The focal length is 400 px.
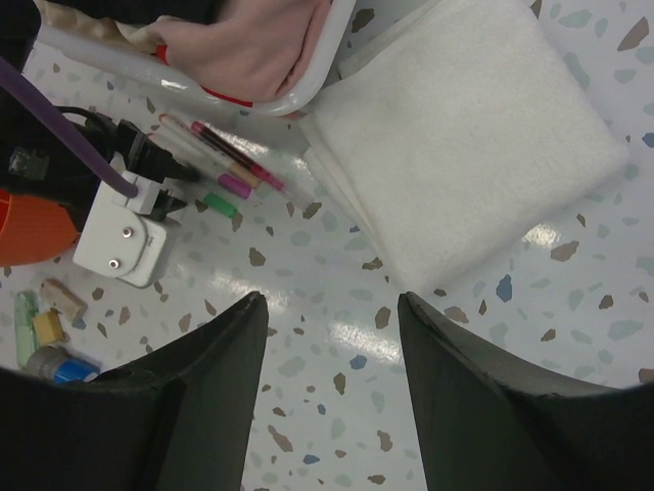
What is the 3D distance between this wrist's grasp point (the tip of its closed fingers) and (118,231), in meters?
0.139

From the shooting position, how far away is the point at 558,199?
28.0 cm

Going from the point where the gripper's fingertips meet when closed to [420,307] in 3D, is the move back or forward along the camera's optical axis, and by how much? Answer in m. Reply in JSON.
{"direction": "back", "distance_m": 0.023}

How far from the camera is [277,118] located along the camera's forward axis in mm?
367

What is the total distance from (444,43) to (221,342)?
28.6cm

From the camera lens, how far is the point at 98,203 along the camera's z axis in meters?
0.217

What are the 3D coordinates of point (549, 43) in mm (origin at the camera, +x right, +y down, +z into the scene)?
(152, -147, 281)

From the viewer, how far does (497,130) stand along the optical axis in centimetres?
29.0

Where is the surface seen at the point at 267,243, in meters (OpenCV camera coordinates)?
(-0.063, -0.007, 0.373)

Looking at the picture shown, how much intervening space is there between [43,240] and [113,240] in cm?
21.2

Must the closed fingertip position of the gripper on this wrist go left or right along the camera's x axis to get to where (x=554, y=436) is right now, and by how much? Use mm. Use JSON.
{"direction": "right", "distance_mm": 30}

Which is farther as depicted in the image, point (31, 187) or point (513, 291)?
point (513, 291)

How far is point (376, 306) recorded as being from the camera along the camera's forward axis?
1.150ft

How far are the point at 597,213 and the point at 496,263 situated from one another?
83 millimetres

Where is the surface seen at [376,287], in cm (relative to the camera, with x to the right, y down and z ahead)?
(3.6, 3.1, 35.0)

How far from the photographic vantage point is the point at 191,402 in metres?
0.075

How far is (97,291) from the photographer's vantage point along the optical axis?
0.422 metres

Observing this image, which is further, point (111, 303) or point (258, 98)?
point (111, 303)

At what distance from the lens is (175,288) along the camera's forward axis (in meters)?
0.399

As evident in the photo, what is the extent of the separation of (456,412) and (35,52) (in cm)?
55.4

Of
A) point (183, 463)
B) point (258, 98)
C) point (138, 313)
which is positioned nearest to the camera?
point (183, 463)

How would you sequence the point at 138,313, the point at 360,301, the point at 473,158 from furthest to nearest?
the point at 138,313
the point at 360,301
the point at 473,158

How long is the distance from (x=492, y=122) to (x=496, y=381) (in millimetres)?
265

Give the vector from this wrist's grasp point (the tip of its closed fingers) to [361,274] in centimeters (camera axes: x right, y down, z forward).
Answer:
(2.4, 0.2, 20.4)

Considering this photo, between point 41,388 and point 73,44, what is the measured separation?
34.4cm

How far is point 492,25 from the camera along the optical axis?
285 mm

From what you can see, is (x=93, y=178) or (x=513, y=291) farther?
(x=513, y=291)
